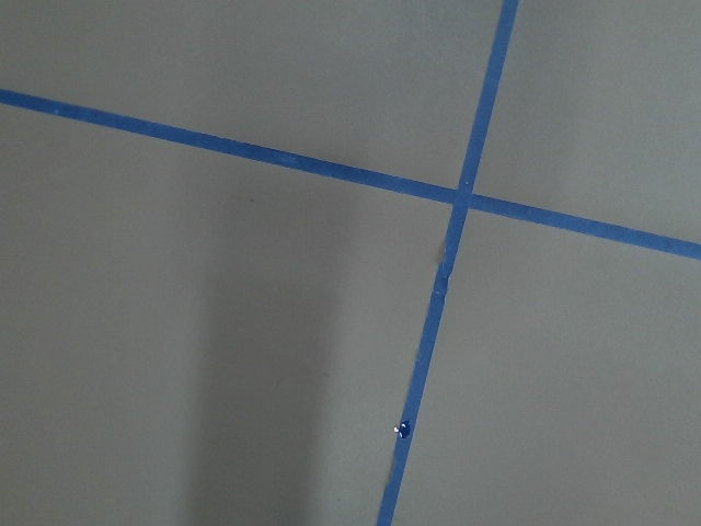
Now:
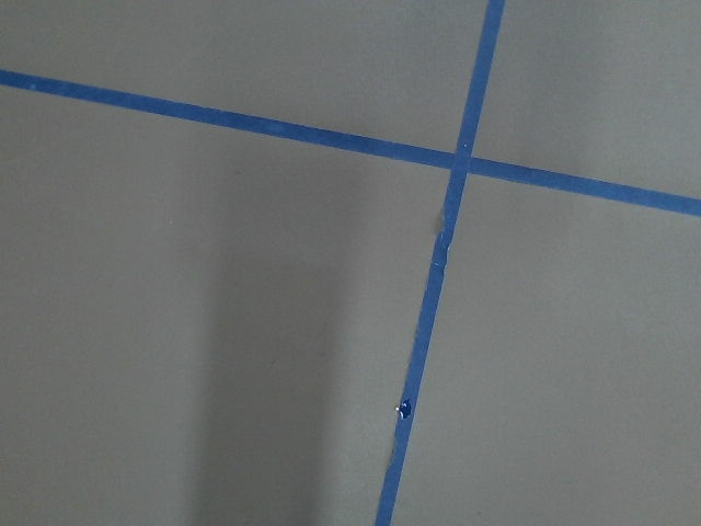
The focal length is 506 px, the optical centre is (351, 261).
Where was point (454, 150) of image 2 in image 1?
[455, 187]
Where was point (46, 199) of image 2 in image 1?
[64, 220]
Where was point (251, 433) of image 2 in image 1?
[255, 450]
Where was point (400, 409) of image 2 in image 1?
[399, 429]
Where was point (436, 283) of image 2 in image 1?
[436, 310]
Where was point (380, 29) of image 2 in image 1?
[390, 72]
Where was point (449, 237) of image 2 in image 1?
[450, 267]
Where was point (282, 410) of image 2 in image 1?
[286, 428]
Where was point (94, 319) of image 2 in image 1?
[107, 336]
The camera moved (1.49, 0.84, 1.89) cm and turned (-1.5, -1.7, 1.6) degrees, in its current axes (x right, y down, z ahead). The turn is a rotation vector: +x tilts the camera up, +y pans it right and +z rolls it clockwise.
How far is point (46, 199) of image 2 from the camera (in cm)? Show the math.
In image 1: (64, 220)
Lens distortion: small
Without the rotation = (64, 220) rotated by (1.5, 1.7, -1.6) degrees = (82, 215)
Parallax in x = 82 − 46 = 36 px
Pixels from centre = 82 − 351 = -269 px
Depth = (focal length × move right − pixels from centre × move ahead) ÷ parallax = (506 × 1.49 − (-269) × 1.89) ÷ 36 = (753.94 − (-508.41)) ÷ 36 = 1262.35 ÷ 36 = 35.1 cm
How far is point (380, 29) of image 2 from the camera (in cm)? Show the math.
In image 1: (390, 72)
Lens distortion: small
Without the rotation = (390, 72) rotated by (1.5, 1.7, -1.6) degrees = (400, 55)
Parallax in y = 55 − 29 = 26 px
Pixels from centre = 55 − 261 = -206 px
Depth = (focal length × move down − pixels from centre × move ahead) ÷ parallax = (506 × 0.84 − (-206) × 1.89) ÷ 26 = (425.04 − (-389.34)) ÷ 26 = 814.38 ÷ 26 = 31.3 cm
